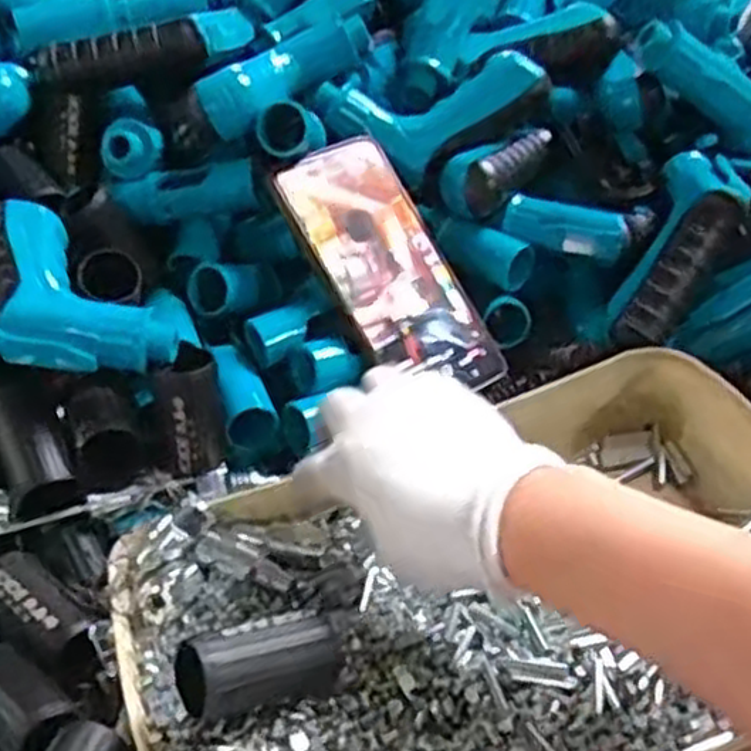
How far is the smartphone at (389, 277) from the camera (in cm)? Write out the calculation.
Opposite edges: (330, 145), (473, 389)
Physical size across the view ≈ 16.3 cm
Size in pixels = √((473 − 330)² + (389 − 145)²) = 283 px
Focal length ≈ 970 px
Distance from the camera = focal length × physical size / size in pixels = 970 × 16.3 / 283 = 55.9 cm
